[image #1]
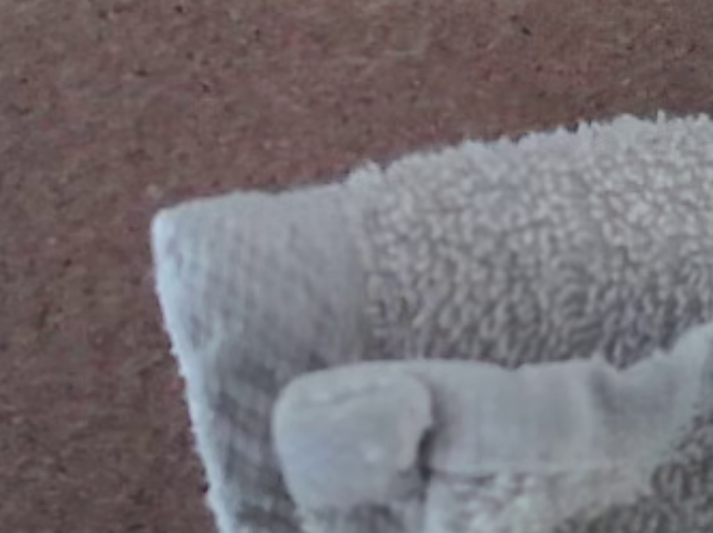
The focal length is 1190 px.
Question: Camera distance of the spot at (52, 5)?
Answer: 0.139 meters

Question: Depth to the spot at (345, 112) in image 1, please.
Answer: 0.140 meters

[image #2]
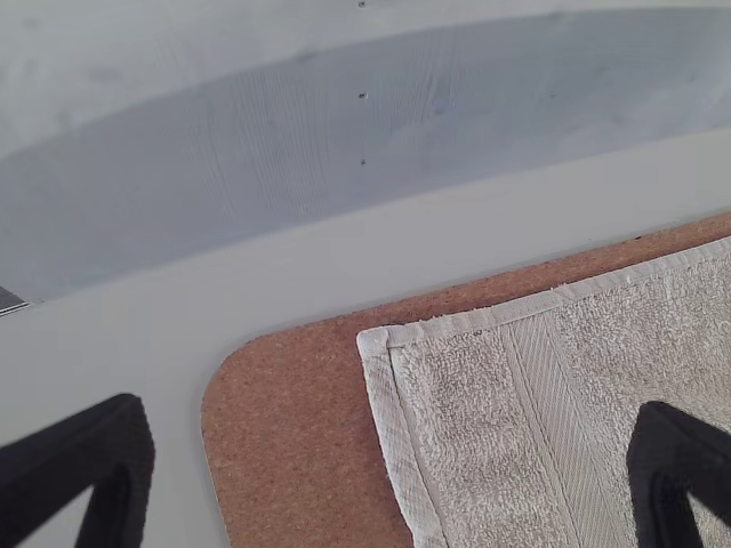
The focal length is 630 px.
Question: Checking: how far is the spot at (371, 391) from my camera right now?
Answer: 0.261 meters

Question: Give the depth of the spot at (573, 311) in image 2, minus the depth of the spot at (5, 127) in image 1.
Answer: 0.136 meters

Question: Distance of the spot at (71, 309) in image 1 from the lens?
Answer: 0.137 meters

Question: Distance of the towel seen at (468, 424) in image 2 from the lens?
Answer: 0.258 meters

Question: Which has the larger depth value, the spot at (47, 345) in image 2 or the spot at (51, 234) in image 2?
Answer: The spot at (47, 345) in image 2

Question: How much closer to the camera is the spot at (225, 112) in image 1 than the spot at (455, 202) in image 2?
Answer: 0.157 meters

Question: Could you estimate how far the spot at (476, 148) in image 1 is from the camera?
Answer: 0.129 meters

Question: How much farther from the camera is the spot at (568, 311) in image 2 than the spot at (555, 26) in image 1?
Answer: 0.132 meters

